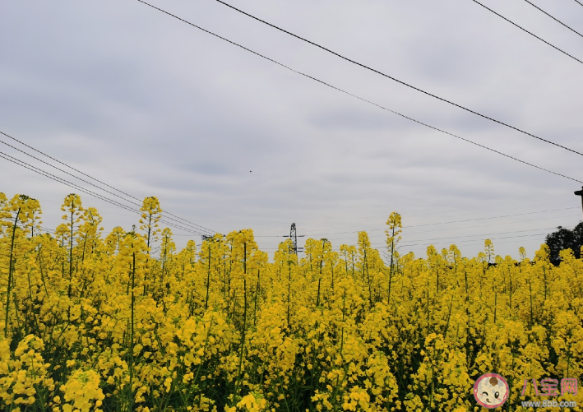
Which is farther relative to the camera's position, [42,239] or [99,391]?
[42,239]

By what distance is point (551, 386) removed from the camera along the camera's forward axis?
5.68 metres

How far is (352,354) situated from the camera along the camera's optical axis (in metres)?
4.73

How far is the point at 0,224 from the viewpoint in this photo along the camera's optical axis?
525 cm

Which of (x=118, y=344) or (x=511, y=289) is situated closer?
(x=118, y=344)

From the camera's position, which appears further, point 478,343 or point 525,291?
point 525,291

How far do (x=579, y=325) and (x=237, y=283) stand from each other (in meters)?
5.59

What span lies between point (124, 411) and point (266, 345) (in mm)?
1945

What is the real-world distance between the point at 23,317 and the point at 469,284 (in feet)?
40.9

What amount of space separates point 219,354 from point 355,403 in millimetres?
3029

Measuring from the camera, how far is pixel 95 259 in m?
7.61

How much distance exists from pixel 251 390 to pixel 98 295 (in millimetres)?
3785

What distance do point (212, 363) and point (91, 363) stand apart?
7.12 feet

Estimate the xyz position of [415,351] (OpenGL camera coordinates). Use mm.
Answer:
(2582, -3026, -7562)

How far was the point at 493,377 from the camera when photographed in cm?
530

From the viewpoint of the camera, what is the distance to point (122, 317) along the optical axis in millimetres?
4406

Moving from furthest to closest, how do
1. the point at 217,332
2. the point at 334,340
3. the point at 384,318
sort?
the point at 384,318
the point at 334,340
the point at 217,332

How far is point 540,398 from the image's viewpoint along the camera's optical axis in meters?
4.95

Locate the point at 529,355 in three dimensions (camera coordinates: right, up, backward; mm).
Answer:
(3447, -2163, -5258)

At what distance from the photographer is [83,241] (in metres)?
8.22

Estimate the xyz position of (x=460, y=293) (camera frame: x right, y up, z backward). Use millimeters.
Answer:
(4301, -2224, -9281)

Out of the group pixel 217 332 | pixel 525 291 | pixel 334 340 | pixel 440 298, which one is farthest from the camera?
pixel 525 291

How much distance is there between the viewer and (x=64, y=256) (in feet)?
29.7
